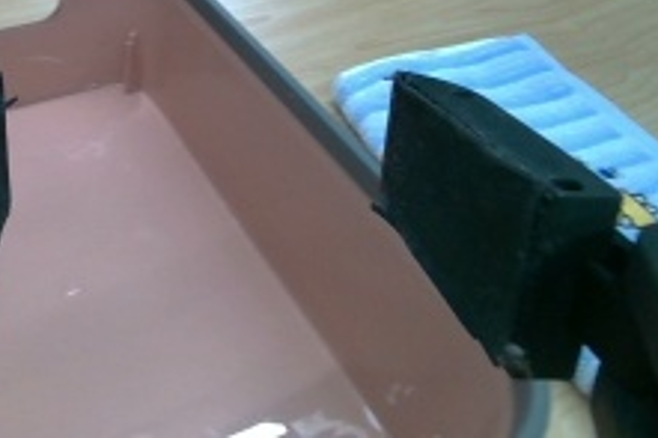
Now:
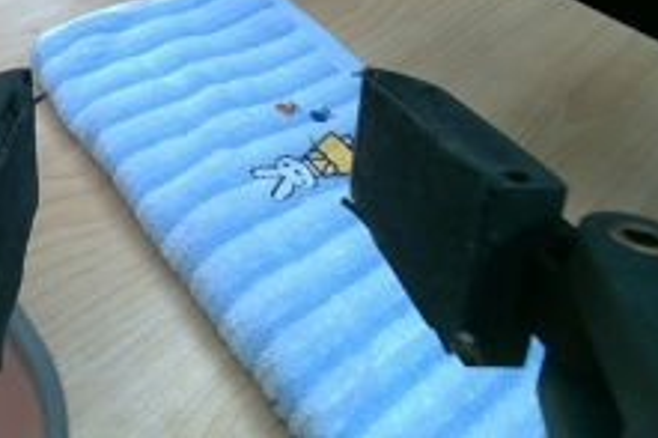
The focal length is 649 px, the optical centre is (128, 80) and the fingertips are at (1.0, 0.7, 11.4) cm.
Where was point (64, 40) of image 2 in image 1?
[366, 78]
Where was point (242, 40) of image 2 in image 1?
[521, 97]
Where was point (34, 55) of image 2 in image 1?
[338, 88]
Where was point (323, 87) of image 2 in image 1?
[607, 148]
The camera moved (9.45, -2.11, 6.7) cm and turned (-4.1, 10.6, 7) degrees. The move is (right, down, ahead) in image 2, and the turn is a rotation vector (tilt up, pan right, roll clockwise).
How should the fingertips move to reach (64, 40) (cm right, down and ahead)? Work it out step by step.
Match in image 1: (366, 78)
Lens distortion: small
Without the rotation = (366, 78) rotated by (4.1, -10.6, -7) degrees = (233, 12)
Disparity in x = 233 − 64 = 169 px
Pixels from centre = 233 − 128 = 105 px
Depth = (focal length × move right − pixels from centre × move ahead) / disparity = (649 × 9.45 − 105 × 6.7) / 169 = (6133.05 − 703.5) / 169 = 5429.55 / 169 = 32.1 cm
Right of the camera = (x − centre x) × depth / focal length = (64 − 128) × 32.1 / 649 = -3.2 cm
Down from the camera = (y − centre y) × depth / focal length = (40 − 80) × 32.1 / 649 = -2.0 cm
From the fingertips = (right, down, depth) − fingertips = (-3.2, -2.0, 32.1) − (1.0, 0.7, 11.4) = (-4.2, -2.7, 20.7) cm
If I closed now, would that point be between the fingertips? no
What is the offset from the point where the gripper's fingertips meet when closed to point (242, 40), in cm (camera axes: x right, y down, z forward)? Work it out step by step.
Match in image 1: (521, 97)
Lens distortion: small
Without the rotation = (521, 97) rotated by (4.1, -10.6, -7) degrees = (370, 14)
Disparity in x = 370 − 242 = 128 px
Pixels from centre = 370 − 128 = 242 px
Depth = (focal length × move right − pixels from centre × move ahead) / disparity = (649 × 9.45 − 242 × 6.7) / 128 = (6133.05 − 1621.4) / 128 = 4511.65 / 128 = 35.2 cm
Right of the camera = (x − centre x) × depth / focal length = (242 − 128) × 35.2 / 649 = 6.2 cm
Down from the camera = (y − centre y) × depth / focal length = (40 − 80) × 35.2 / 649 = -2.2 cm
From the fingertips = (right, down, depth) − fingertips = (6.2, -2.2, 35.2) − (1.0, 0.7, 11.4) = (5.2, -2.9, 23.8) cm
If I closed now, would that point be between the fingertips? no
